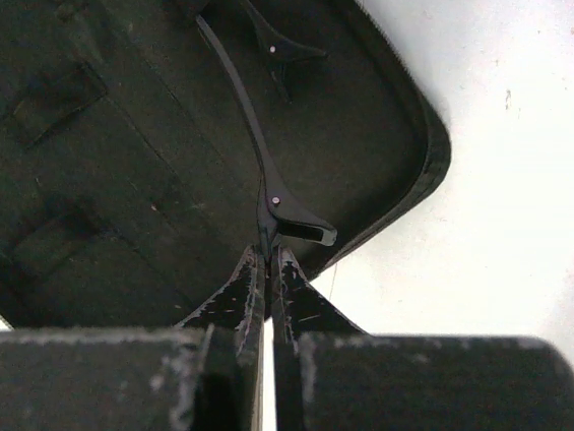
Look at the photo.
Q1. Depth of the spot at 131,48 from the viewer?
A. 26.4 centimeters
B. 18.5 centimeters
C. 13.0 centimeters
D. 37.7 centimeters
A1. B

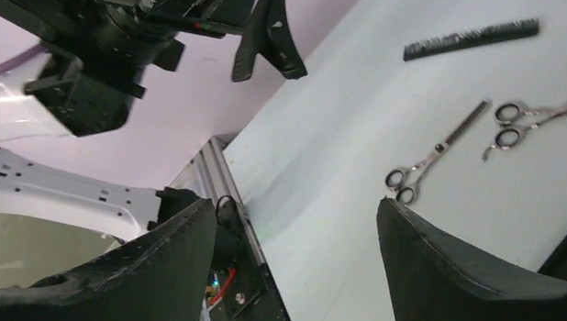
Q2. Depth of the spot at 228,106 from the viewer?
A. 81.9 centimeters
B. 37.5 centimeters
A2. A

